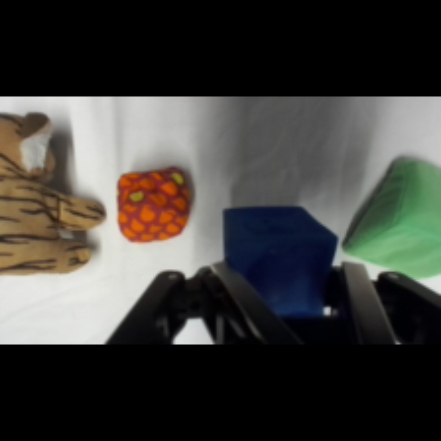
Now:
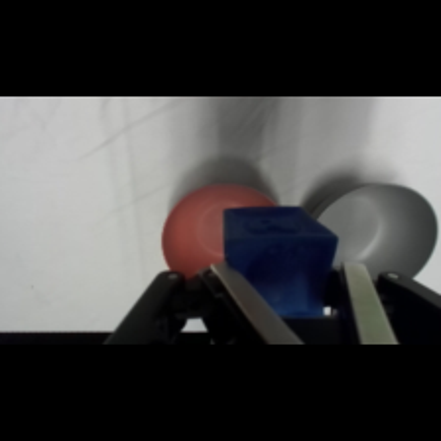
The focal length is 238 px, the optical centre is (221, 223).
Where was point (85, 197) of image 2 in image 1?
out of view
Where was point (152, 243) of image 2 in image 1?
out of view
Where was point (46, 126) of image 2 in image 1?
out of view
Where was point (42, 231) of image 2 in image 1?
out of view
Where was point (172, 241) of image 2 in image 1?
out of view
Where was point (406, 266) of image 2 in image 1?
out of view
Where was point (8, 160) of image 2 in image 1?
out of view
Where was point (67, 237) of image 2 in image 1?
out of view
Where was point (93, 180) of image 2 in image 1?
out of view
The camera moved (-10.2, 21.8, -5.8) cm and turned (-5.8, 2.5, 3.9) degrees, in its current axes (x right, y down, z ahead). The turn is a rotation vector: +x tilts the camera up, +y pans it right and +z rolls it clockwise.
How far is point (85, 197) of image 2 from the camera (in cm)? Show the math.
Match in image 1: out of view, so can't triangulate
Estimated depth ≈ 35.9 cm
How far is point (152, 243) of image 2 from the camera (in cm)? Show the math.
Match in image 1: out of view, so can't triangulate
Estimated depth ≈ 38.5 cm
